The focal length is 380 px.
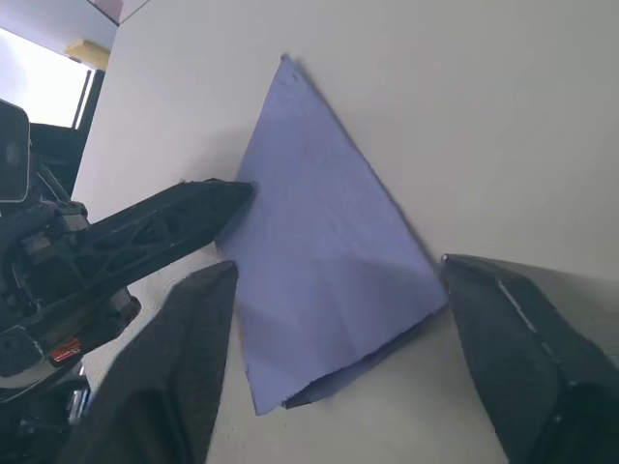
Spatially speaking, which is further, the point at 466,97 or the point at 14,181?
the point at 14,181

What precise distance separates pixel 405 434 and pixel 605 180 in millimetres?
80

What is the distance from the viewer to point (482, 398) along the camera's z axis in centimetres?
8.2

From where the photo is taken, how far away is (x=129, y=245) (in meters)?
0.138

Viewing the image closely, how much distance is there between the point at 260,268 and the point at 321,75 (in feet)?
0.281

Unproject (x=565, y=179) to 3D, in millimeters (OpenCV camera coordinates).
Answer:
(61, -12, 90)

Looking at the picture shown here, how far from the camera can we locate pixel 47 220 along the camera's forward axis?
13.5 cm

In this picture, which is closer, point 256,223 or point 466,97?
point 466,97

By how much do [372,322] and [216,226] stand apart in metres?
0.074

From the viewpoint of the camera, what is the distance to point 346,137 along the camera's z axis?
5.42 inches

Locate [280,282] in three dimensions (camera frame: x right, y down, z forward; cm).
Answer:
(-1.1, 2.0, 13.9)

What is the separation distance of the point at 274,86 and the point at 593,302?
0.148 meters

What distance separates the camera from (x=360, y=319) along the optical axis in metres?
0.115

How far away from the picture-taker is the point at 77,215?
14.8cm

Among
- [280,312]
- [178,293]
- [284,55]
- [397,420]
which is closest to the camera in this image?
[178,293]

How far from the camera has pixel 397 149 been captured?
12.4 cm

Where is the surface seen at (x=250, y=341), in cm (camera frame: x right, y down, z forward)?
(-2.4, 4.6, 15.3)

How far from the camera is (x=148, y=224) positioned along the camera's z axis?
0.140 metres

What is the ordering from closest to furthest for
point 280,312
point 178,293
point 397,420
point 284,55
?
1. point 178,293
2. point 397,420
3. point 280,312
4. point 284,55

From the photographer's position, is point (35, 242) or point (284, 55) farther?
point (284, 55)

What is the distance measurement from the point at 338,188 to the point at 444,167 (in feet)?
0.120

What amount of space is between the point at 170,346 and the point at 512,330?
60mm

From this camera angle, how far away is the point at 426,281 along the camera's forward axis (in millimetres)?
102
